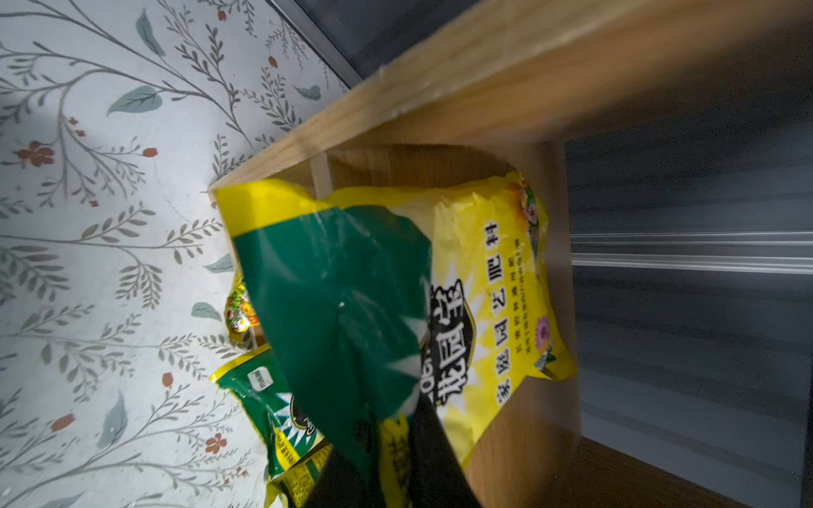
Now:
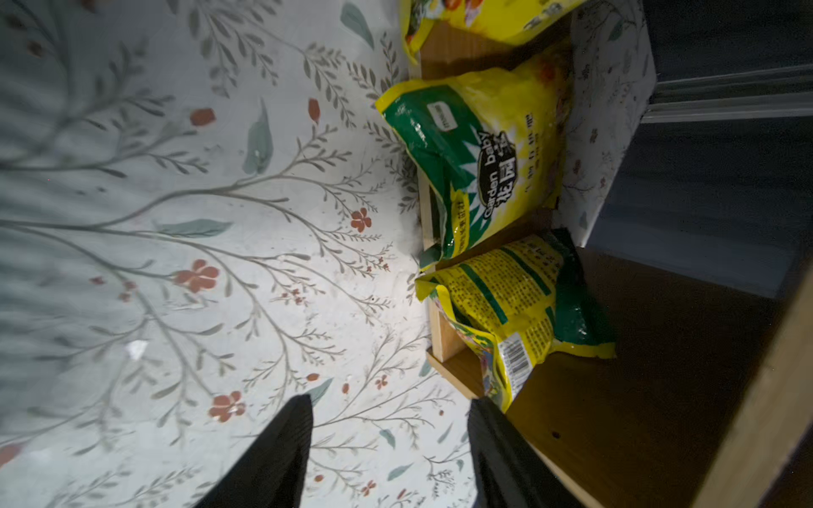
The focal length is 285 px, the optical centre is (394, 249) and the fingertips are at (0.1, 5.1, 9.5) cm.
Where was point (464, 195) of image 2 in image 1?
[280, 432]
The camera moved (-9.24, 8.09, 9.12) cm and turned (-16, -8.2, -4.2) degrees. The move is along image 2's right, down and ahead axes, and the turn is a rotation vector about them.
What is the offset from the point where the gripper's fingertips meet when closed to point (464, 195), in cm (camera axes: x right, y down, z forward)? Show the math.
Match in image 1: (280, 432)
Lens distortion: small
Corrected for the turn = (280, 432) rotated by (16, 8.2, 4.2) degrees = (327, 324)
Disparity in x = 327 - 464 = -137 px
Pixels from centre = 327 - 394 = -67 px
Depth = (focal length * move right - pixels from centre * move ahead) / disparity = (285 * (-9.24) - (-67) * 9.12) / (-137) = (-2633.4 - (-611.04)) / (-137) = -2022.36 / (-137) = 14.8 cm
Right of the camera: about 3.6 cm
Down from the camera: about -2.6 cm
Offset = (right, down, depth) - fingertips = (3.6, -2.6, 14.8) - (0.1, 5.1, 9.5) = (3.5, -7.7, 5.3) cm
Would the fingertips close on that exact spot? no
